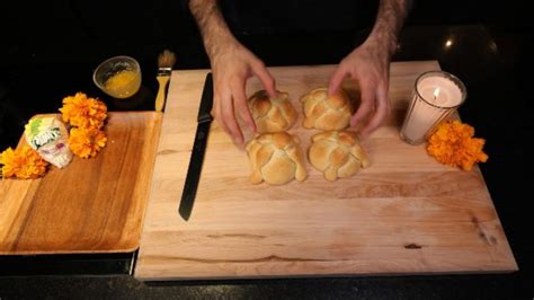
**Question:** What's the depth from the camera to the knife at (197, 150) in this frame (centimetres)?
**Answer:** 87.3 cm

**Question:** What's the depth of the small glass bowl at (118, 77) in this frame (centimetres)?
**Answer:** 100.0 cm

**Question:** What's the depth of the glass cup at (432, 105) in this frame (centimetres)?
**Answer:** 78.0 cm

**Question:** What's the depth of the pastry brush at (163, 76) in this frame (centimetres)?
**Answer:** 101.7 cm

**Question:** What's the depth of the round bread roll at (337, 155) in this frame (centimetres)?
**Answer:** 81.6 cm

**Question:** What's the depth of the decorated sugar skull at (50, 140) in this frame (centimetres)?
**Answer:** 84.2 cm

